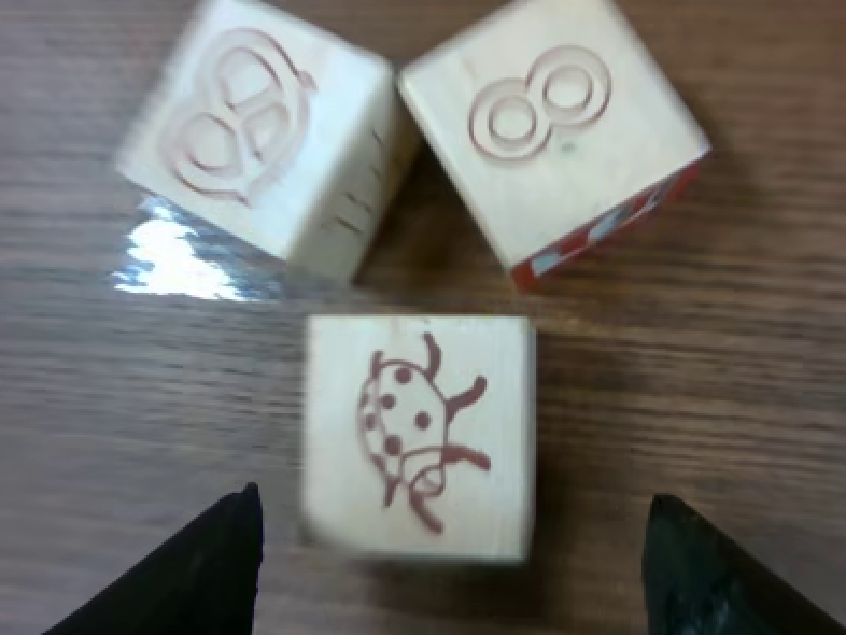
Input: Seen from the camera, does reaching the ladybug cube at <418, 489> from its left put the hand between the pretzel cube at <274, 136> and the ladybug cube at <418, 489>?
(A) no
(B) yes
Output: B
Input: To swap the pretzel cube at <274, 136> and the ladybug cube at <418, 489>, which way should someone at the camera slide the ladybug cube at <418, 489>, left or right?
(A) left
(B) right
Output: A
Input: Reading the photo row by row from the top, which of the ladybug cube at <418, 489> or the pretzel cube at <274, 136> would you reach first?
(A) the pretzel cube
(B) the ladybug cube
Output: A
